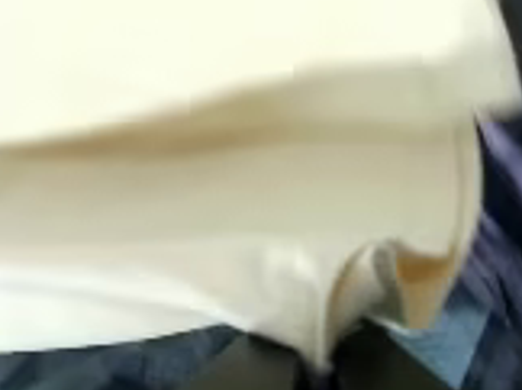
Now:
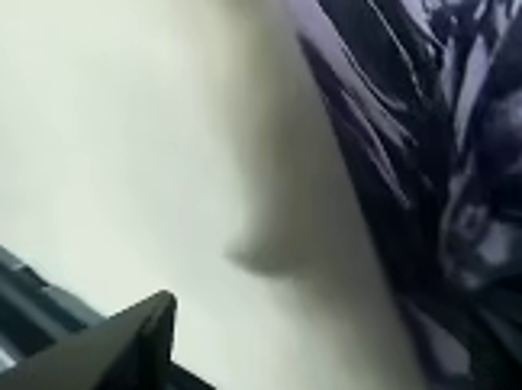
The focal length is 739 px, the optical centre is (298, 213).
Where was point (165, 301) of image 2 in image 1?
on the gripper
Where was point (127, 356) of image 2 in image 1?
on the gripper
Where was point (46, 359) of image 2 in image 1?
on the gripper
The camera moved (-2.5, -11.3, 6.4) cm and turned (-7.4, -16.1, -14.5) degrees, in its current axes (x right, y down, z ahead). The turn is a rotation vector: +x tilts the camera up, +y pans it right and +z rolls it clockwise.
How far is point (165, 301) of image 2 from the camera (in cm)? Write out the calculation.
Same point in image 1: it moves with the camera, so can't triangulate
Depth by eye: about 16.1 cm
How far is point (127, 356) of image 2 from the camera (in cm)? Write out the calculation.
Same point in image 1: it moves with the camera, so can't triangulate
Depth by eye: about 13.4 cm
